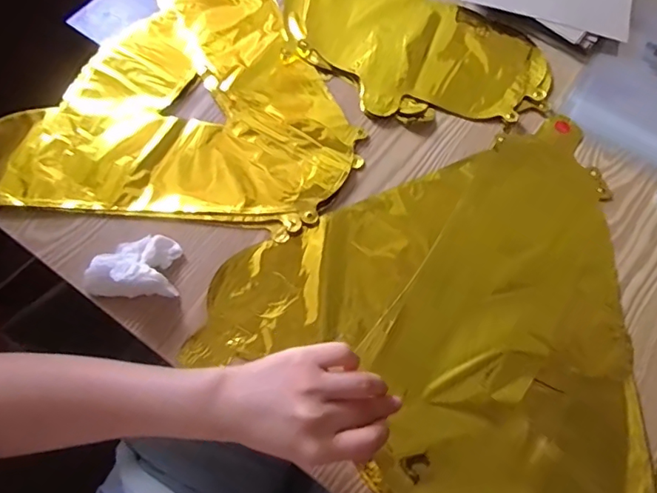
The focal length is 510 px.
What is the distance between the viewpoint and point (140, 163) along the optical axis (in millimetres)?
500

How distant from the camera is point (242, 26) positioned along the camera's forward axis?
0.578 m

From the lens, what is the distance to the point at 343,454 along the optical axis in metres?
0.325

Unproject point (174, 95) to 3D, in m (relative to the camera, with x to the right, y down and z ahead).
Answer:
(-0.159, -0.156, 0.535)

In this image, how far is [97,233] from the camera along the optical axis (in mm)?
474

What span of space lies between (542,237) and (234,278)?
11.37 inches

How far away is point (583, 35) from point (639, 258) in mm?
265

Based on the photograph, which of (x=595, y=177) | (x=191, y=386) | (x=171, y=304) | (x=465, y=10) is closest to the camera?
(x=191, y=386)

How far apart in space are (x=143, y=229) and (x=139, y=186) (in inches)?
1.91

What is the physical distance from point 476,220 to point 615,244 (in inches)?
5.47

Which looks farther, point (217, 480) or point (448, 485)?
point (217, 480)

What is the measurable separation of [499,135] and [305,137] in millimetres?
201

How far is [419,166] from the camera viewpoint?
1.670 feet

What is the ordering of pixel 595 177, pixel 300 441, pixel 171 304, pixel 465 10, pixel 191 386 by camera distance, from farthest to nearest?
pixel 465 10 → pixel 595 177 → pixel 171 304 → pixel 191 386 → pixel 300 441

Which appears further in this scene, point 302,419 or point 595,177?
point 595,177

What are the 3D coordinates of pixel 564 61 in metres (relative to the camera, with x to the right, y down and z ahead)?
(0.266, -0.208, 0.563)

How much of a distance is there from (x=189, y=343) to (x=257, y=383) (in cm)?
10.8

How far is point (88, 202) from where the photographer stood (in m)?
0.480

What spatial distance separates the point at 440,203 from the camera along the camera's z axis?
0.490 m

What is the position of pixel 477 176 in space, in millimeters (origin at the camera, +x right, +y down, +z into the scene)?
(149, -70, 501)

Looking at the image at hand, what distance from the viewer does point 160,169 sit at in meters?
0.501

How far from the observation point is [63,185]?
1.647 feet

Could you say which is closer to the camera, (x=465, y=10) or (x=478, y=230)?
(x=478, y=230)
